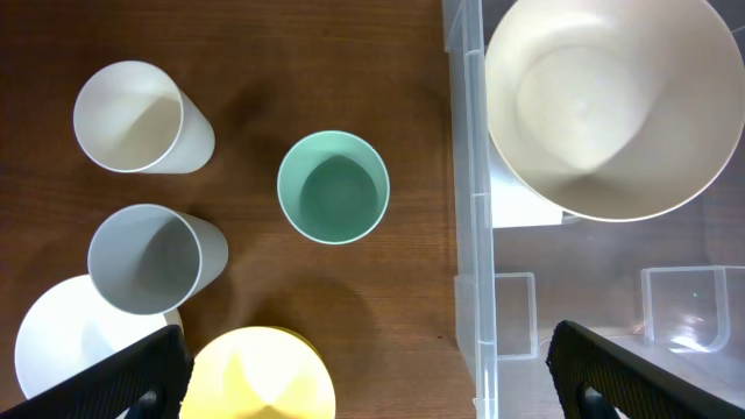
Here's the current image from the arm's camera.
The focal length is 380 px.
Distance between end-effector fingertips and the white cup at [143, 129]? A rough figure will do. Answer: The fingertips are 12 in from the white cup at [143, 129].
the yellow bowl at [260, 376] relative to the jaws, all three axes please
A rough figure will do. Answer: You'd move 4 in to the left, 8 in down and 6 in forward.
How far do I need to slide sideways to line up with the white bowl at [617, 71]? A rough figure will do. Answer: Close to 9 in to the right.
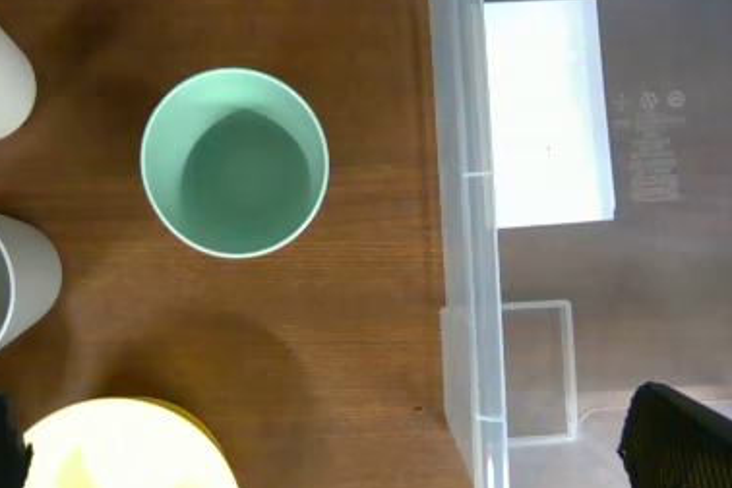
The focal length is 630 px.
Distance between end-effector fingertips and the green cup at [233, 148]? A rough figure will do. Answer: The fingertips are 10 in from the green cup at [233, 148].
